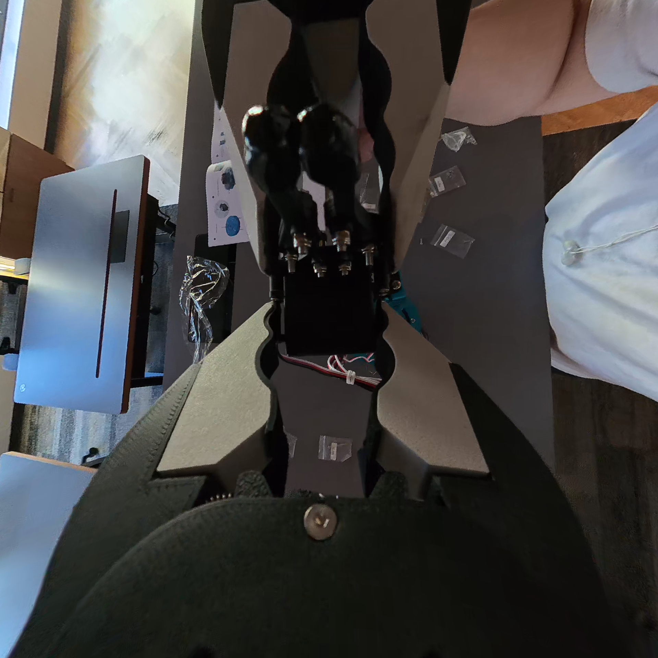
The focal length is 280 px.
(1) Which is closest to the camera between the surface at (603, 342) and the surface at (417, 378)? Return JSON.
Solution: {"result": "surface at (417, 378)"}
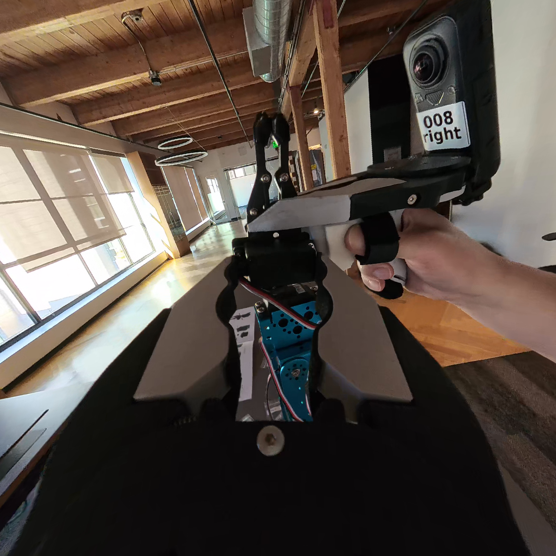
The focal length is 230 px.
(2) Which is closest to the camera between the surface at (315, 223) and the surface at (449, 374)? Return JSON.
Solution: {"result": "surface at (315, 223)"}
